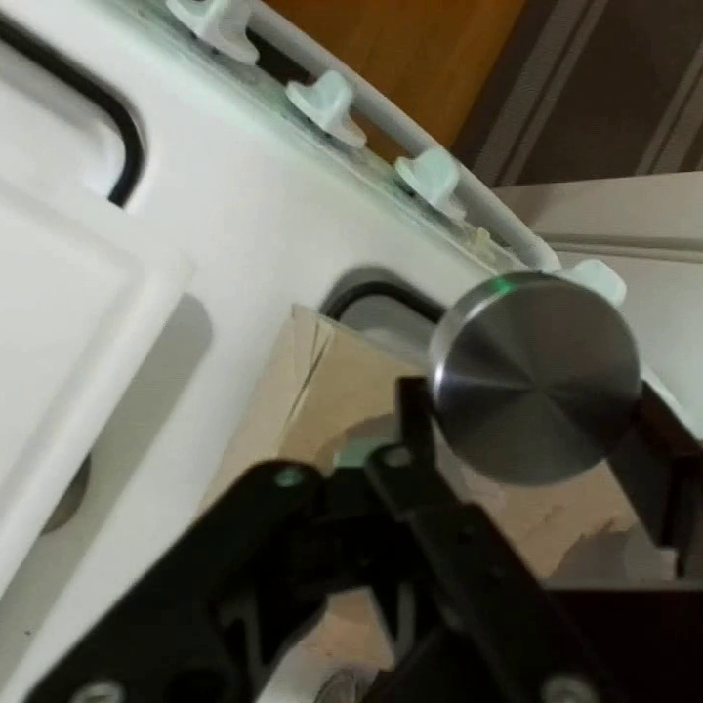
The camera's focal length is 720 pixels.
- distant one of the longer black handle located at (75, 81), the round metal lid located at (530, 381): longer black handle
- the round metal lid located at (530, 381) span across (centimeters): 4.4
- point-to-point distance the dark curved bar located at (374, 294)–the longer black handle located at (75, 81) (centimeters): 15.6
